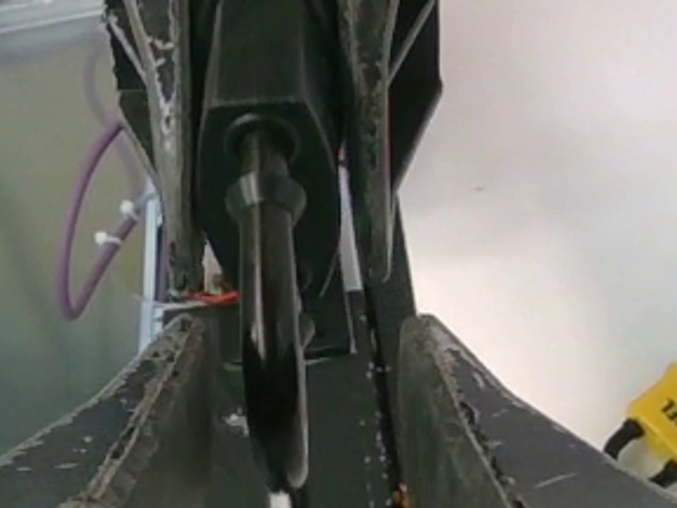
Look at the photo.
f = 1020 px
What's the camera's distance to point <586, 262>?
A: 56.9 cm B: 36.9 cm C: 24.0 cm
A

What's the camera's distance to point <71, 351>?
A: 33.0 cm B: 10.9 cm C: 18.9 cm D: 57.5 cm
D

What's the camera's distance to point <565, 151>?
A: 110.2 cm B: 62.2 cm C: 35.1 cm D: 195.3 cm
B

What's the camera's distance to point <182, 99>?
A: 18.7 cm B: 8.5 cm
A

